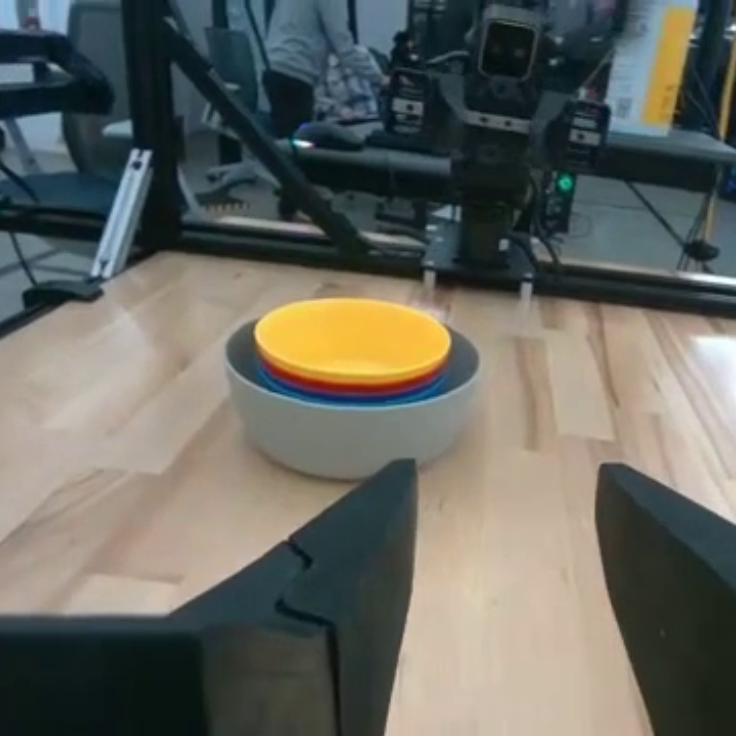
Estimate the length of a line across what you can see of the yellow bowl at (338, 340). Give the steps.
Actual size ≈ 11.5 cm
Opposite edges: (256, 342), (448, 342)
Size in the image = 448 - 256 = 192 px
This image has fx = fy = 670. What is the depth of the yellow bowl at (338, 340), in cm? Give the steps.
Depth = focal length × actual size / size in the image = 670 × 11.5 / 192 = 40.1 cm
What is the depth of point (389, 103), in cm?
54.1
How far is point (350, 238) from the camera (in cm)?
74.0
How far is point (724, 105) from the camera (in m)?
1.253
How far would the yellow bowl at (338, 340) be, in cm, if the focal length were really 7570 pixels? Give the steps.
Depth = focal length × actual size / size in the image = 7570 × 11.5 / 192 = 453.4 cm
